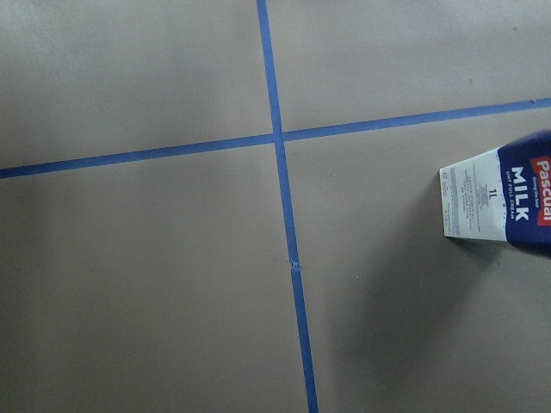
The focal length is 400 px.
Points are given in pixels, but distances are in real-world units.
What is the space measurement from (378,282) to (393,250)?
36mm

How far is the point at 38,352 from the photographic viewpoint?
413 mm

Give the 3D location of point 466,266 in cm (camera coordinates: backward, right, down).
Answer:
(-40.8, 19.4, 5.9)

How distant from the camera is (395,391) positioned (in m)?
0.41

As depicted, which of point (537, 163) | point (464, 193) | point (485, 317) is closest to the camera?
point (537, 163)

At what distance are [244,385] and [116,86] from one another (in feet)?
1.10

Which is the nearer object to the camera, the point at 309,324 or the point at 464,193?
the point at 464,193

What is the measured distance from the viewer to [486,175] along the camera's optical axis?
320 mm

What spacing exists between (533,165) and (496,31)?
0.710ft

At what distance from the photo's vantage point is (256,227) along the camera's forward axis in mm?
412

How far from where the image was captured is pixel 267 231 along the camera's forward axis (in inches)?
16.23

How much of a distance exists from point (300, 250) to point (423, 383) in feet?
0.60

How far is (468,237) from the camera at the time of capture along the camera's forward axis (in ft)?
1.17

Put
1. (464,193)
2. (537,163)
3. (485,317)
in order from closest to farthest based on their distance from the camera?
(537,163), (464,193), (485,317)

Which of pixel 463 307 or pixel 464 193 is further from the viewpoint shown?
pixel 463 307

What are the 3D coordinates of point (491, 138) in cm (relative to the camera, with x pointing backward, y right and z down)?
(-41.0, 22.1, -7.3)

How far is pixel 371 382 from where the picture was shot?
407mm

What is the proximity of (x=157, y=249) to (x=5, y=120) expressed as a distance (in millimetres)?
212

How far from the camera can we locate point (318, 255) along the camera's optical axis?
411 millimetres

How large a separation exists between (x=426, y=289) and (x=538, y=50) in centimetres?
27.3

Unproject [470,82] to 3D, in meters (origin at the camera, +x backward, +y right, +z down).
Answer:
(-0.412, 0.200, -0.131)

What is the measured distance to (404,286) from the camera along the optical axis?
0.41 metres
